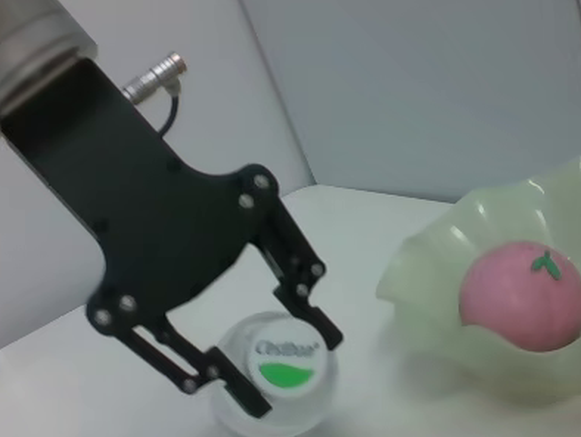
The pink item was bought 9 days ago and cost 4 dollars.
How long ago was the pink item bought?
9 days ago
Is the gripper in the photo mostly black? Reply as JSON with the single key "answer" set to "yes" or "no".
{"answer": "yes"}
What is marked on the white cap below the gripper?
lettering and a green shape
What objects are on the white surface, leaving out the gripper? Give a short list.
a clear bottle with a white cap, a pale green bowl, a pink peach
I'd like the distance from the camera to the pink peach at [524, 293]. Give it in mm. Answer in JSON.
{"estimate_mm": 447}
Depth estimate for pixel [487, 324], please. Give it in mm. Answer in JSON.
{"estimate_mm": 455}
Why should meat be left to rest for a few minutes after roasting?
Resting lets the juices settle back through the meat so it stays moist when cut.
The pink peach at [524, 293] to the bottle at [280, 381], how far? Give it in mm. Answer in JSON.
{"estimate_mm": 141}
